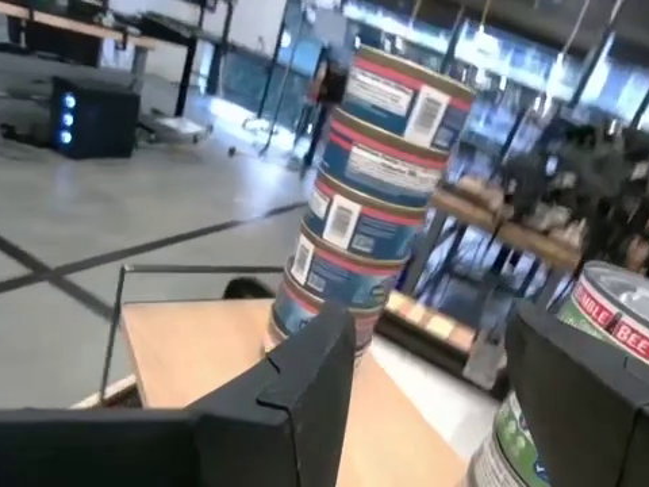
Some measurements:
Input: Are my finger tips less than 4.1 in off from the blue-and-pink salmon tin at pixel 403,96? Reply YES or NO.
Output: NO
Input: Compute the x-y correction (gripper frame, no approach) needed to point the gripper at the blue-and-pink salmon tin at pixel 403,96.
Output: left by 0.1 in / up by 2.0 in
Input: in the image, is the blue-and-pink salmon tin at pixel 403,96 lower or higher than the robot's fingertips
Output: higher
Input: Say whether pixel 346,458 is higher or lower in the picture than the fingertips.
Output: lower
